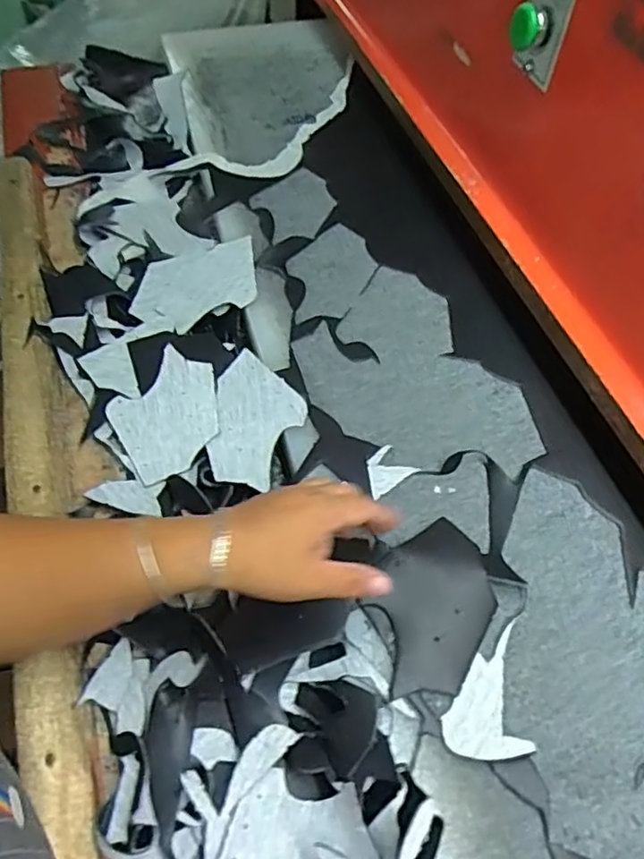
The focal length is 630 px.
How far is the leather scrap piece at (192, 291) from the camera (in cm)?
67.5
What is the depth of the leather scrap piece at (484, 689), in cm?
44.4
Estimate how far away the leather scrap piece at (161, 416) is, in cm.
58.5
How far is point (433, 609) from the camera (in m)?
0.474
